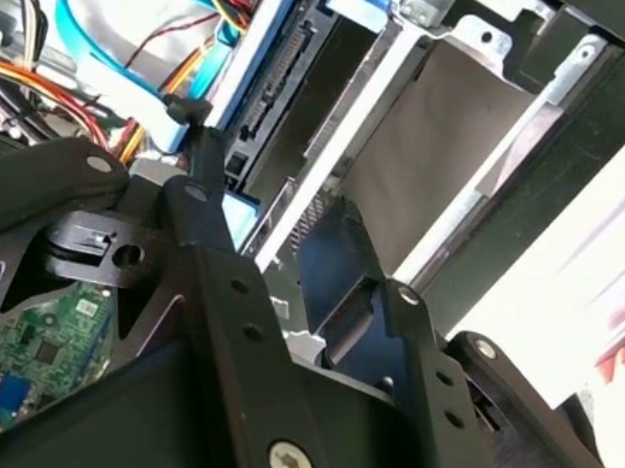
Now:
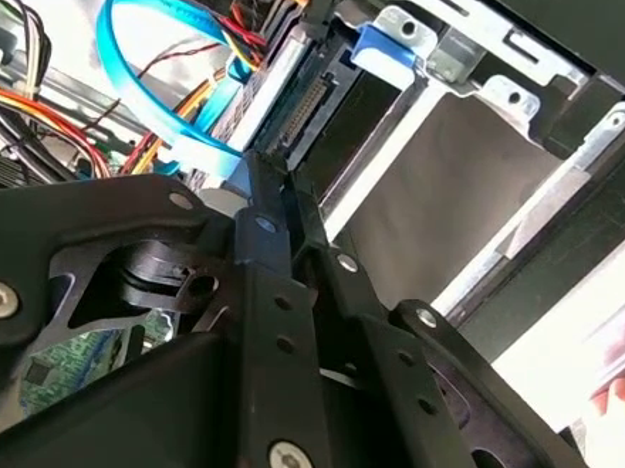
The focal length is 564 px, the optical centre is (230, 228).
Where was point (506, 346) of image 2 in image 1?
[490, 285]
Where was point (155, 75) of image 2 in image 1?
[151, 52]
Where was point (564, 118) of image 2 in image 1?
[534, 53]
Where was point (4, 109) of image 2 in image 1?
[4, 82]
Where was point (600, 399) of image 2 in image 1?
[605, 366]
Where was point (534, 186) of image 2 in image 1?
[511, 124]
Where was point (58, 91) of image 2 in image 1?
[59, 71]
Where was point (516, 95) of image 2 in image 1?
[488, 35]
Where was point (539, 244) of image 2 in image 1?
[516, 180]
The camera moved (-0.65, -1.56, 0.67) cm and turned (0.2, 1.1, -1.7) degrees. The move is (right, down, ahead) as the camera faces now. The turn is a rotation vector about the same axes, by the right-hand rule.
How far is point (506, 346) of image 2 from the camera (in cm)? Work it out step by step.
In image 1: (490, 285)
Lens distortion: small
Corrected for the turn = (490, 285) rotated by (-0.2, -1.1, 1.7) degrees = (475, 294)
Shift in y = 294 - 346 = -52 px
Pixels from centre = 294 - 228 = 66 px
Depth = (focal length · move down - pixels from centre · move ahead) / shift = (564 · (-1.56) - 66 · 0.67) / (-52) = (-879.84 - 44.22) / (-52) = -924.06 / (-52) = 17.8 cm
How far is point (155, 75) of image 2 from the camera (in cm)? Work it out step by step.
In image 1: (151, 52)
Lens distortion: small
Corrected for the turn = (151, 52) rotated by (-0.2, -1.1, 1.7) degrees = (145, 51)
Shift in y = 51 - 75 = -24 px
Pixels from centre = 51 - 228 = -177 px
Depth = (focal length · move down - pixels from centre · move ahead) / shift = (564 · (-1.56) - (-177) · 0.67) / (-24) = (-879.84 - (-118.59)) / (-24) = -761.25 / (-24) = 31.7 cm
